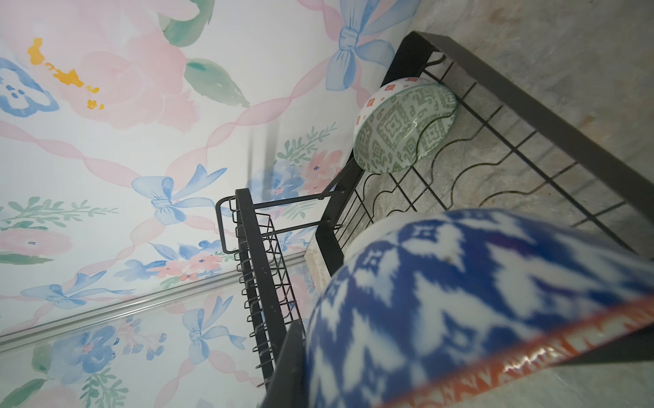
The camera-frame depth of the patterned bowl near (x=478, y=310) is 5 centimeters.
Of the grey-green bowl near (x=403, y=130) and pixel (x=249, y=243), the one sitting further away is the grey-green bowl near (x=403, y=130).
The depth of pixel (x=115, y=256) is 51 centimeters.
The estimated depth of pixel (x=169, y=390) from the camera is 60 centimeters.
